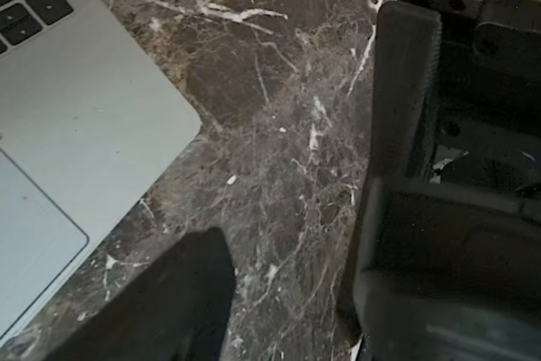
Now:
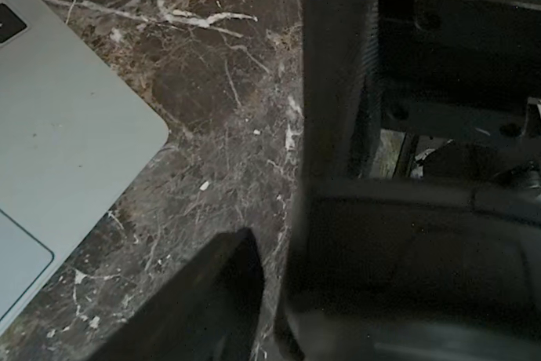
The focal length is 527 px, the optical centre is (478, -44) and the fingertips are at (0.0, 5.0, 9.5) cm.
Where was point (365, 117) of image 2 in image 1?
[423, 129]
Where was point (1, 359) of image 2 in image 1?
[34, 338]
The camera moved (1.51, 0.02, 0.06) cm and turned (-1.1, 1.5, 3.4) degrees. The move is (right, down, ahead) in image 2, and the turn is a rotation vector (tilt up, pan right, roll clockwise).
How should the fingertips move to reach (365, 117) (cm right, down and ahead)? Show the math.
In image 1: (423, 129)
Lens distortion: small
Without the rotation = (423, 129) rotated by (1.1, -1.5, -3.4) degrees = (419, 122)
Parallax in x = 419 − 365 = 54 px
Pixels from centre = 419 − 478 = -59 px
Depth = (focal length × move right − pixels from centre × move ahead) / parallax = (527 × 1.51 − (-59) × 0.06) / 54 = (795.77 − (-3.54)) / 54 = 799.31 / 54 = 14.8 cm
Right of the camera ≈ -3.2 cm
Down from the camera ≈ 4.2 cm
From the fingertips = (right, down, depth) − fingertips = (-3.2, 4.2, 14.8) − (0.0, 5.0, 9.5) = (-3.2, -0.8, 5.3) cm
Between the fingers? no
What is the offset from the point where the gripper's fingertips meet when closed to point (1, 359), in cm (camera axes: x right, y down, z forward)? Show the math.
In image 1: (34, 338)
Lens distortion: small
Without the rotation = (34, 338) rotated by (1.1, -1.5, -3.4) degrees = (40, 357)
Parallax in x = 40 − 1 = 39 px
Pixels from centre = 40 − 478 = -438 px
Depth = (focal length × move right − pixels from centre × move ahead) / parallax = (527 × 1.51 − (-438) × 0.06) / 39 = (795.77 − (-26.28)) / 39 = 822.05 / 39 = 21.1 cm
Right of the camera ≈ -19.2 cm
Down from the camera ≈ 15.2 cm
From the fingertips = (right, down, depth) − fingertips = (-19.2, 15.2, 21.1) − (0.0, 5.0, 9.5) = (-19.2, 10.2, 11.6) cm
Between the fingers? no
